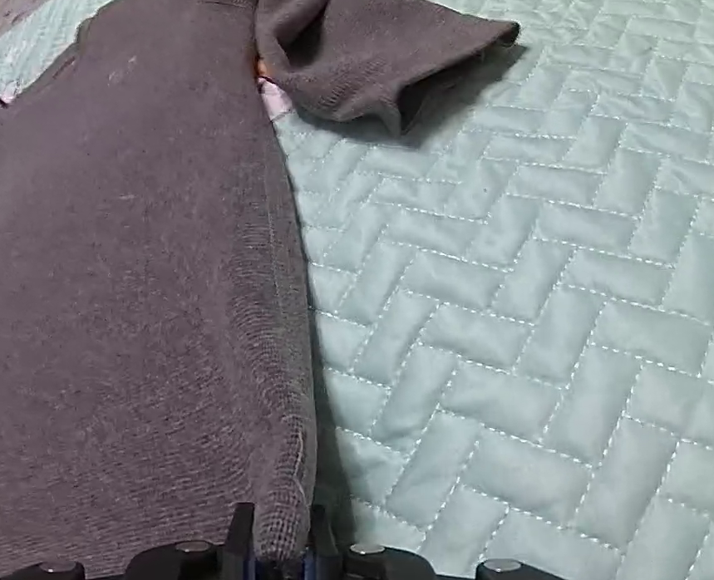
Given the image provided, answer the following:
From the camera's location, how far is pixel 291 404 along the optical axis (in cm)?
15.7

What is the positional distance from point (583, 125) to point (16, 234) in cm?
29.0

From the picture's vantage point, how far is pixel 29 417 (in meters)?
0.201

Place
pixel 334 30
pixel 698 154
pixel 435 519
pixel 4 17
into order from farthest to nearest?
pixel 4 17 → pixel 334 30 → pixel 698 154 → pixel 435 519

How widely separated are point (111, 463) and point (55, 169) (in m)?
0.233

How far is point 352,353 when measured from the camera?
0.176 m

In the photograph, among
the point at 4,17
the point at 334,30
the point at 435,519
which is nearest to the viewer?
the point at 435,519

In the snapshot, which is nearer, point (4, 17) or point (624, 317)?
point (624, 317)

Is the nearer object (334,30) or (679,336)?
(679,336)

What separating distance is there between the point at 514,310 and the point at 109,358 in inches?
5.17

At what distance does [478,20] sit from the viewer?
0.239 m

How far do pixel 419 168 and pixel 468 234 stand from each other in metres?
0.040

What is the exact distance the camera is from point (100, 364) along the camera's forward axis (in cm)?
19.7

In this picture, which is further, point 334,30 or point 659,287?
point 334,30

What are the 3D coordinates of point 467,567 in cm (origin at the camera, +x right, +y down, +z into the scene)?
(2.6, 6.2, 12.9)

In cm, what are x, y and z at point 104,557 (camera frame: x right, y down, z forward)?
(-7.1, 7.4, 15.2)

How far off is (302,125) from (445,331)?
12.9 centimetres

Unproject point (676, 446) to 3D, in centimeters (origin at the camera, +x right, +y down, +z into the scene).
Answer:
(7.4, 3.3, 12.5)

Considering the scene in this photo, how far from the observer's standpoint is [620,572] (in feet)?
0.379

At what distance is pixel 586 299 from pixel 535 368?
24mm

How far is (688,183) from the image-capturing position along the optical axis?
16.8 cm

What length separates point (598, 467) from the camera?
130 millimetres

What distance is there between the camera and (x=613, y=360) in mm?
144
